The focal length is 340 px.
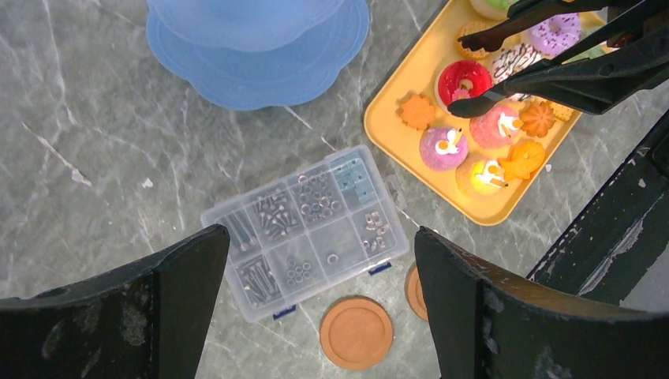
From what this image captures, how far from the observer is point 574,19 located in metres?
0.408

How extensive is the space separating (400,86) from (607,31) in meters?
0.210

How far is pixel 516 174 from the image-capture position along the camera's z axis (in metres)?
0.423

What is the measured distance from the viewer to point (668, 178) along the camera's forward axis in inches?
17.67

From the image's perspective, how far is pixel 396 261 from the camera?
42.7 centimetres

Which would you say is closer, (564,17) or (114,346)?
(114,346)

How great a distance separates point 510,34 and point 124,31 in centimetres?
44.0

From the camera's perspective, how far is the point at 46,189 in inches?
15.59

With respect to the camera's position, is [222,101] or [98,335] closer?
[98,335]

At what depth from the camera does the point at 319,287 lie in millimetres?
379

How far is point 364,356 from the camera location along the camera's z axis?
42.0 cm

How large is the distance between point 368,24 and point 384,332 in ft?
1.237

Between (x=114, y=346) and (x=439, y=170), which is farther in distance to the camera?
(x=439, y=170)

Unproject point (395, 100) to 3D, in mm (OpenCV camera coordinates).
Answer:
(77, -113, 423)

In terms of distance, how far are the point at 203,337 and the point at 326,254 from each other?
262 millimetres

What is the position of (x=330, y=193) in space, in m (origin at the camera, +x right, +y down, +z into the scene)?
(-0.004, 0.002, 0.382)

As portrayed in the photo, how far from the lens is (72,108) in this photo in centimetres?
39.8

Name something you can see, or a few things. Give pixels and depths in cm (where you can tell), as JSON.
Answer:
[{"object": "clear compartment box", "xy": [308, 225]}, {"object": "red doughnut", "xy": [464, 79], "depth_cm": 40.6}]
